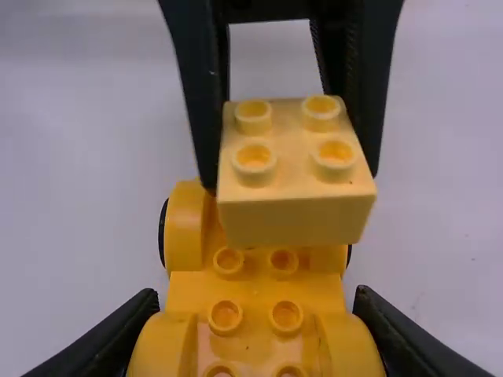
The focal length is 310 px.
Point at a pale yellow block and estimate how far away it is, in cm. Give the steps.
Location: (294, 168)
Endpoints: (217, 174), (369, 168)
Size in pixels = sqrt((369 - 217)**2 + (174 - 168)**2) = 152 px
True size ~ 3.2 cm
Distance from the camera = focal length * true size / size in pixels = 310 * 3.2 / 152 = 6.5 cm
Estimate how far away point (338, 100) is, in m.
0.077
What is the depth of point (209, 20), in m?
0.065
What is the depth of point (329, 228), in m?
0.068
